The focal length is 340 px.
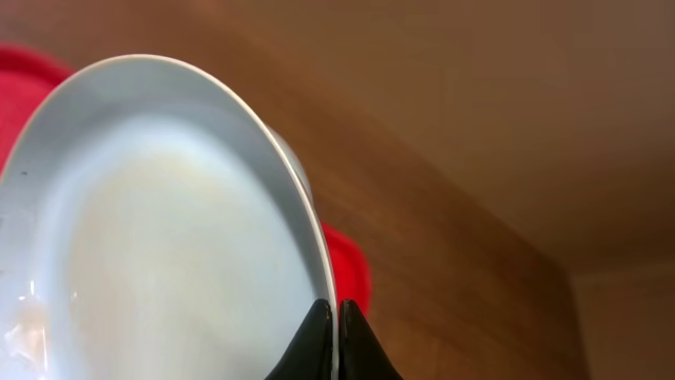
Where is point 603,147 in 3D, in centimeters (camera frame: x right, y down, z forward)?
(38.5, -5.9, 48.4)

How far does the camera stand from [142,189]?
124mm

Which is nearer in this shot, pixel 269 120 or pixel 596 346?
pixel 269 120

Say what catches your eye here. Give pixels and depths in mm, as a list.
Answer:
- held plate [158, 232]: 123 mm

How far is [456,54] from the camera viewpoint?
424 mm

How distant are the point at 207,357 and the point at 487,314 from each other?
1.780 feet

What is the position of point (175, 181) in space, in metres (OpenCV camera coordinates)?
(-0.056, -0.003, 0.120)

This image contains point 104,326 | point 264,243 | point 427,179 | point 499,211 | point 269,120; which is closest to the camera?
point 264,243

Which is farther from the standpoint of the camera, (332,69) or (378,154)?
(378,154)

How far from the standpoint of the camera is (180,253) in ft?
0.40

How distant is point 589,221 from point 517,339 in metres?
0.25

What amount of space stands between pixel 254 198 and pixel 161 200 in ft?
0.12

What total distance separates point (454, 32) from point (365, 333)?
1.373 ft

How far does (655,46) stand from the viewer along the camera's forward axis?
1.218ft

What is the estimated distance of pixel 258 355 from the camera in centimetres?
11.6

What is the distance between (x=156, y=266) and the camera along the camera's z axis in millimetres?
124

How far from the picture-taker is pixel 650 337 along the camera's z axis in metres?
0.65

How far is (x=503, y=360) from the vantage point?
0.53 meters
